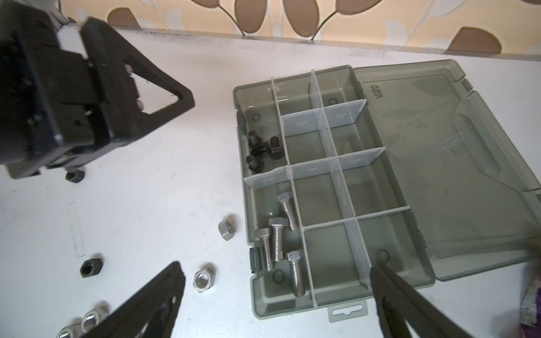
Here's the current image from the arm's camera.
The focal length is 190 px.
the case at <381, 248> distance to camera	254 millimeters
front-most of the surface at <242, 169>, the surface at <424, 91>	the surface at <242, 169>
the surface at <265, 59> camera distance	393 millimeters
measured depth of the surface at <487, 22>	340 millimeters
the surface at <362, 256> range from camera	218 millimeters
